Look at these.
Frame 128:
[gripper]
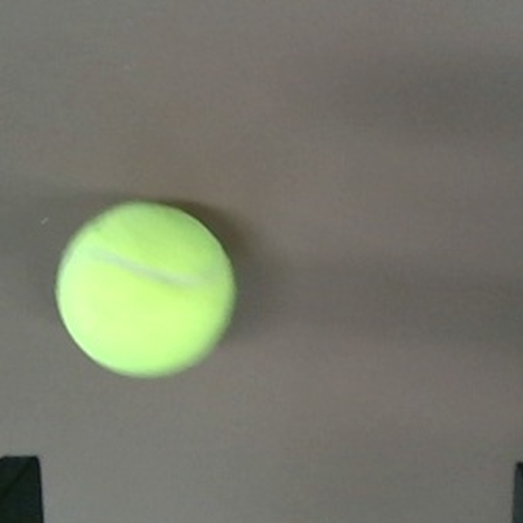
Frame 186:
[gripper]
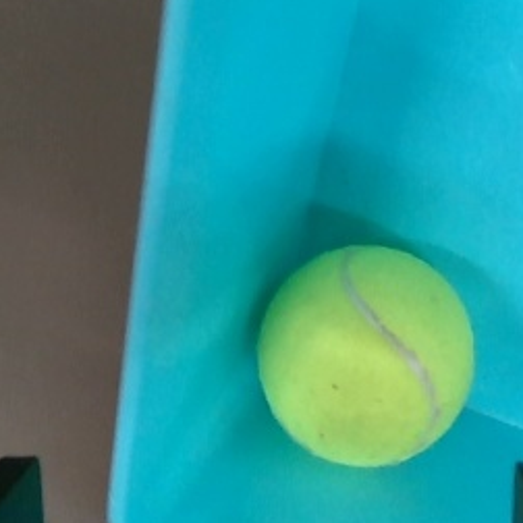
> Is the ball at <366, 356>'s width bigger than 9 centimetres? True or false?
false
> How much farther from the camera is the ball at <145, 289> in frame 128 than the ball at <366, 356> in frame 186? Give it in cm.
8.8 centimetres
